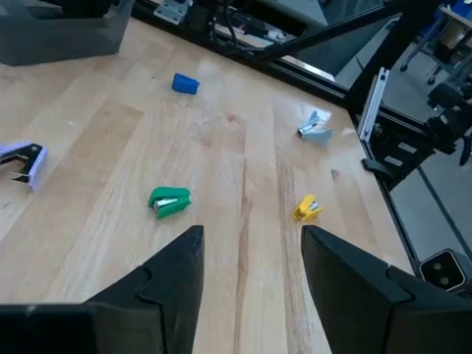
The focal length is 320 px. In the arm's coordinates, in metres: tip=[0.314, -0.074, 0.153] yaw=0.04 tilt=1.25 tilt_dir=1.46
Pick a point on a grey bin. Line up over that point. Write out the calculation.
Grey bin: at (25, 38)
Spot straight below the gripper: below the picture
Error right in the picture ≈ -0.201 m
Error up in the picture ≈ 0.293 m
Picture right, in the arm's axes = (cos(yaw), sin(yaw)) = (cos(0.04), sin(0.04)) = (0.999, 0.040)
Picture up, in the arm's axes = (-sin(yaw), cos(yaw)) = (-0.040, 0.999)
Move = error right × picture right + error up × picture up = -0.201 × (0.999, 0.040) + 0.293 × (-0.040, 0.999) = (-0.213, 0.285) m
New position = tip + move = (0.314, -0.074) + (-0.213, 0.285) = (0.101, 0.211) m
Distance to move = √((-0.213)² + 0.285²) = 0.356 m
Already lined up (within 0.02 m)? 0.356 ≥ 0.02, so no
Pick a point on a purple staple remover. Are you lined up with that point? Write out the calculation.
Purple staple remover: at (25, 151)
Spot straight below the gripper: below the picture
Error right in the picture ≈ -0.140 m
Error up in the picture ≈ 0.156 m
Picture right, in the arm's axes = (cos(yaw), sin(yaw)) = (cos(0.04), sin(0.04)) = (0.999, 0.040)
Picture up, in the arm's axes = (-sin(yaw), cos(yaw)) = (-0.040, 0.999)
Move = error right × picture right + error up × picture up = -0.140 × (0.999, 0.040) + 0.156 × (-0.040, 0.999) = (-0.146, 0.150) m
New position = tip + move = (0.314, -0.074) + (-0.146, 0.150) = (0.168, 0.076) m
Distance to move = √((-0.146)² + 0.150²) = 0.209 m
Lined up (within 0.02 m)? 0.209 ≥ 0.02, so no
